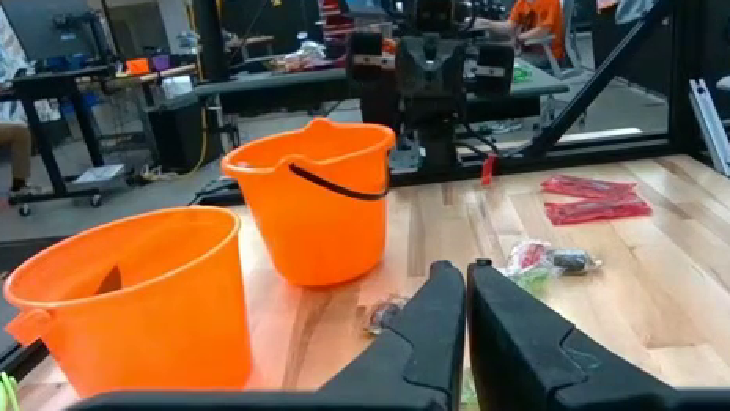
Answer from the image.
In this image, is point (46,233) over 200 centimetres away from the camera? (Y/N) Y
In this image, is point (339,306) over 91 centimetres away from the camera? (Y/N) N
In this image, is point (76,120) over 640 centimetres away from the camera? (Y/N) N
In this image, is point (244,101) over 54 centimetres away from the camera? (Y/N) Y
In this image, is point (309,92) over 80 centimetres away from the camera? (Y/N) Y
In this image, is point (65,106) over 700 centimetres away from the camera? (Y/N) N
